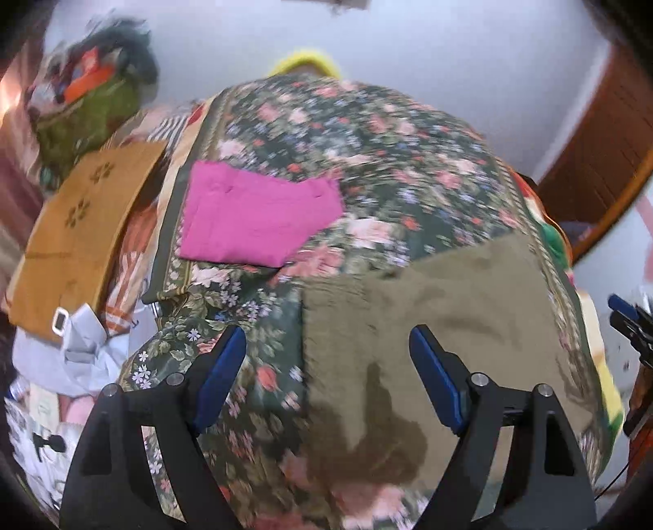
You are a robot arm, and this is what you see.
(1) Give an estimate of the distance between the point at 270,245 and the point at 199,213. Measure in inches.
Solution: 4.5
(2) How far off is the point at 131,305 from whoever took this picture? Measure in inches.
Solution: 12.2
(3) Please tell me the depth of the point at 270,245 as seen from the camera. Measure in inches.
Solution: 13.5
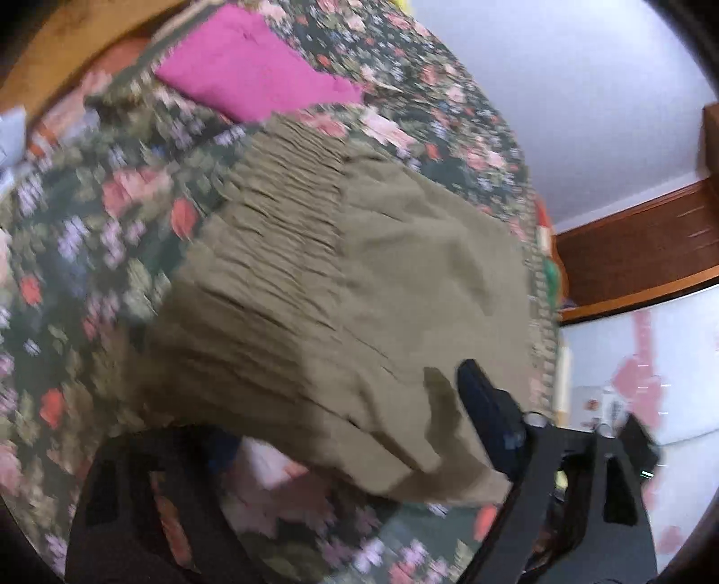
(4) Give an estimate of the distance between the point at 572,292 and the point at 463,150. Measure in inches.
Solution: 75.4
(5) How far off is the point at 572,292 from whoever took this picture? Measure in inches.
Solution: 65.6
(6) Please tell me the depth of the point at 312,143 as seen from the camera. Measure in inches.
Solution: 5.9
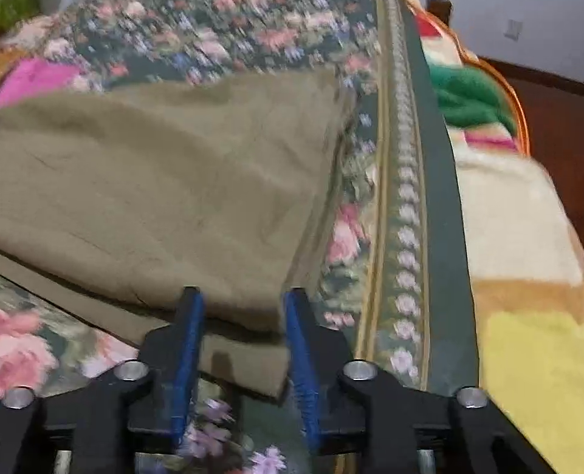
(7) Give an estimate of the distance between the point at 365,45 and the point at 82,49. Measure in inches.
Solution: 20.0
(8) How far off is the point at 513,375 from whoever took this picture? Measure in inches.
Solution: 6.2
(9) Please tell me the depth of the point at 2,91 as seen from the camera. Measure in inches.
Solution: 18.3
